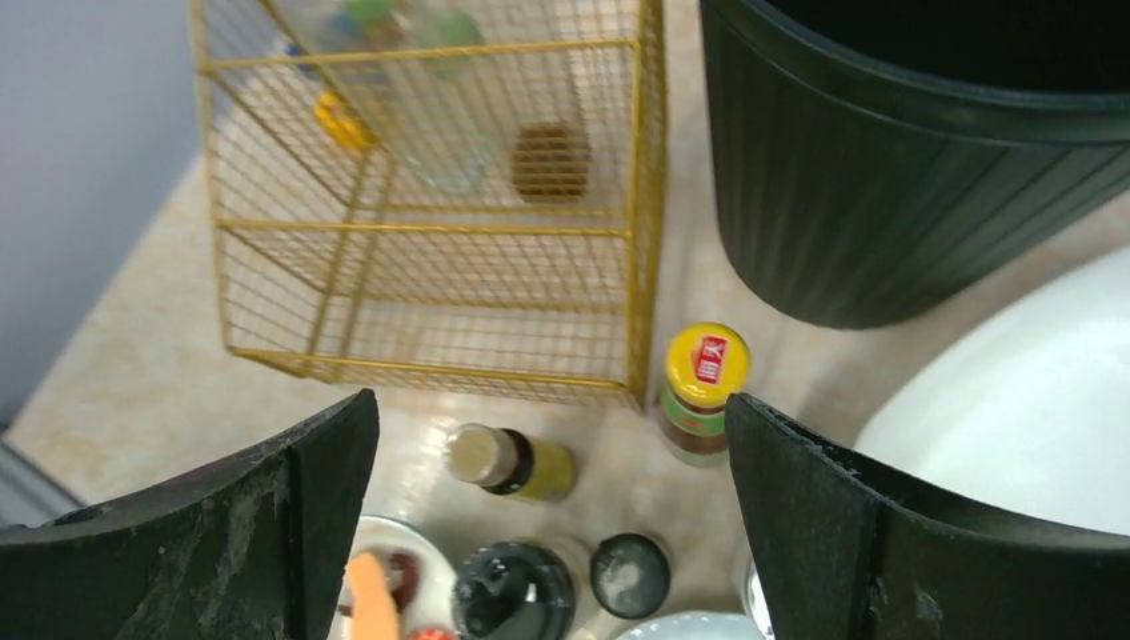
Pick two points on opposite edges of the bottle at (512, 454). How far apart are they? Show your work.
Physical size ~ 3.4 cm
Edges: (502, 494), (518, 432)
Apparent size = sqrt((518 - 502)**2 + (494 - 432)**2) = 64 px
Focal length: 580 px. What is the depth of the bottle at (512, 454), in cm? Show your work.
Distance = focal length * physical size / apparent size = 580 * 3.4 / 64 = 30.8 cm
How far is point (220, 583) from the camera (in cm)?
7.9
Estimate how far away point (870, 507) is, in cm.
7.9
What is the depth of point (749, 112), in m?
0.232
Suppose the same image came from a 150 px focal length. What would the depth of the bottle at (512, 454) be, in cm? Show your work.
Distance = focal length * physical size / apparent size = 150 * 3.4 / 64 = 8.0 cm
